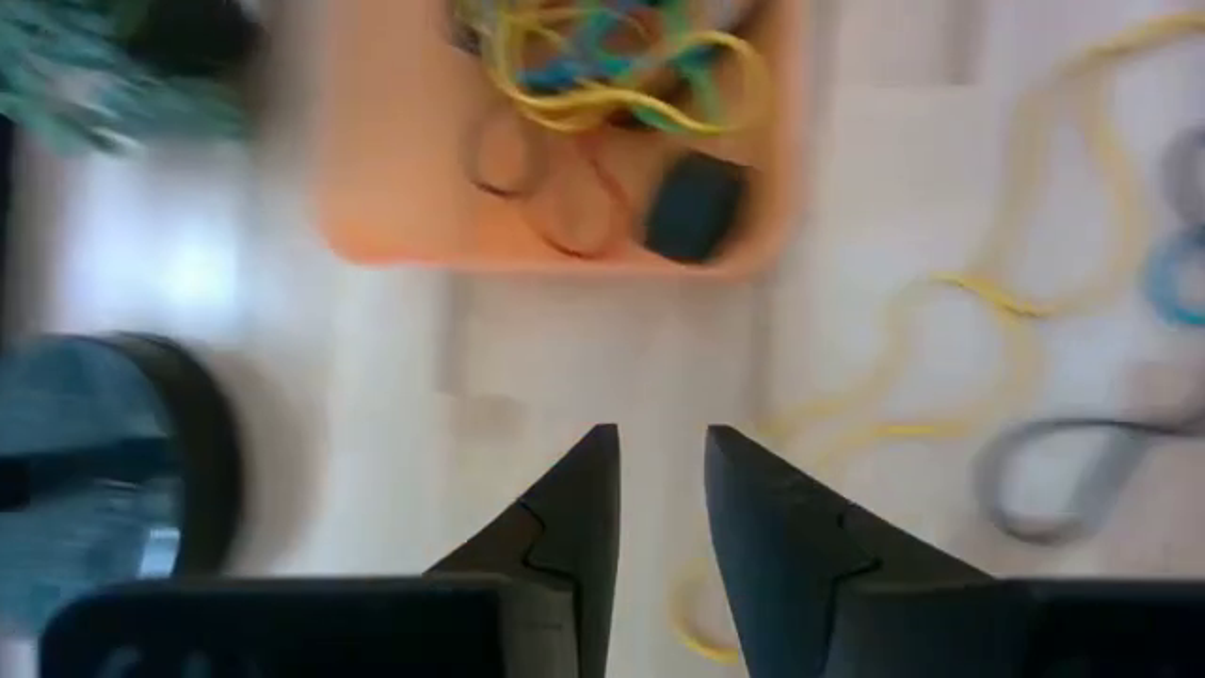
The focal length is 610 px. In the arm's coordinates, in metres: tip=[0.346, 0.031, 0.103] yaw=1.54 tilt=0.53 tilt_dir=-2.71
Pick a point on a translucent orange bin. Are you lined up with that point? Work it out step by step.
Translucent orange bin: pixel (407, 93)
Spot straight below the gripper: (714, 435)
Error right in the image ≈ -0.090 m
Error up in the image ≈ 0.111 m
Image right, in the arm's axes = (cos(yaw), sin(yaw)) = (cos(1.54), sin(1.54)) = (0.031, 1.000)
Image up, in the arm's axes = (-sin(yaw), cos(yaw)) = (-1.000, 0.031)
Move = error right · image right + error up · image up = -0.090 · (0.031, 1.000) + 0.111 · (-1.000, 0.031) = (-0.114, -0.087) m
Target = tip + move = (0.346, 0.031) + (-0.114, -0.087) = (0.232, -0.056) m
Distance to move = √((-0.114)² + (-0.087)²) = 0.143 m
Lined up (within 0.02 m)? 0.143 ≥ 0.02, so no
